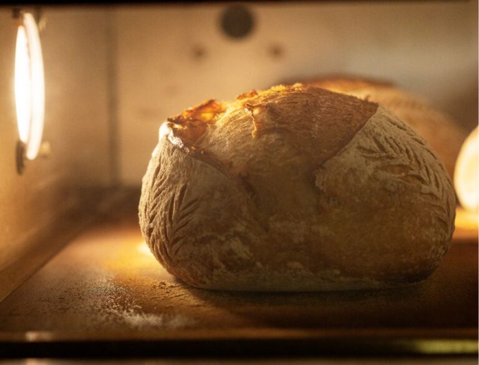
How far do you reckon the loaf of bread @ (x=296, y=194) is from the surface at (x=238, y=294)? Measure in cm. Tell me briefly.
approx 7.8 centimeters

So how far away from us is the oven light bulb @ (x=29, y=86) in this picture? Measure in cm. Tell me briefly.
Around 71.2 centimeters.

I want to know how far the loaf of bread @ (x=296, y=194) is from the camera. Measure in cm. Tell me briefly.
Depth: 59.6 centimeters.

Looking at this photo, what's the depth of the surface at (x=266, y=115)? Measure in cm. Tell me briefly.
I'd estimate 62.3 centimeters.

